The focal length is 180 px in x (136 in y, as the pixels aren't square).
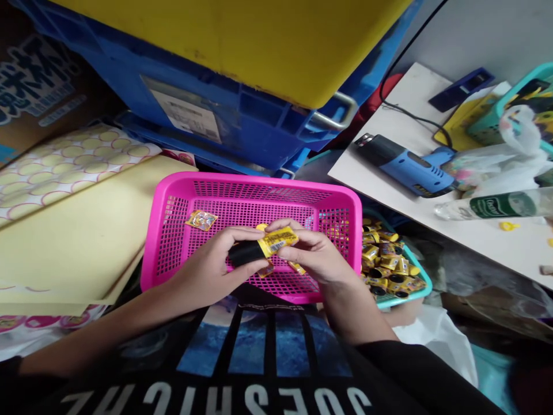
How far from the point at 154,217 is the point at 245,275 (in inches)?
6.97

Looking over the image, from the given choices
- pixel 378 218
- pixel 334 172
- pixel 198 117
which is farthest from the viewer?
pixel 378 218

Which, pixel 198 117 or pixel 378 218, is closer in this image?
pixel 198 117

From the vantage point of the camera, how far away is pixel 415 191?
48.2 centimetres

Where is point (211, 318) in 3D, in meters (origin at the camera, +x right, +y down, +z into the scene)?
(-0.062, 0.139, 0.162)

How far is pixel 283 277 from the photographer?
360 mm

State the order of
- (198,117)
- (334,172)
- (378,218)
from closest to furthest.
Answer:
1. (198,117)
2. (334,172)
3. (378,218)

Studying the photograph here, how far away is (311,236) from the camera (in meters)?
0.23

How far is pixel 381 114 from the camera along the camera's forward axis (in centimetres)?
54.5

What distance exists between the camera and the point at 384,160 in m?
0.46

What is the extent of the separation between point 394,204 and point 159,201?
0.52m

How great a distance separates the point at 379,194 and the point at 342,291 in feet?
1.12

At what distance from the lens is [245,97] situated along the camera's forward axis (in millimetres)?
189

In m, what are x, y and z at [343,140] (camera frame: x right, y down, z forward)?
(0.240, -0.328, 0.718)

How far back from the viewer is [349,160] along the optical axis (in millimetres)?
475

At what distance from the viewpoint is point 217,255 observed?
0.17m

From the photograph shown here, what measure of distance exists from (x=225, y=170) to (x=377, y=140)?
1.141 ft

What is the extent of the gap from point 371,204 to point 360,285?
490mm

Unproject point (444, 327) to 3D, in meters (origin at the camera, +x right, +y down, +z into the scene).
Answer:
(0.526, 0.505, 0.647)

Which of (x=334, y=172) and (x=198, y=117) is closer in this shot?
(x=198, y=117)

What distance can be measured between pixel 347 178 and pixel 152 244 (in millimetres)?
443

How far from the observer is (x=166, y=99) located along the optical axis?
10.21 inches
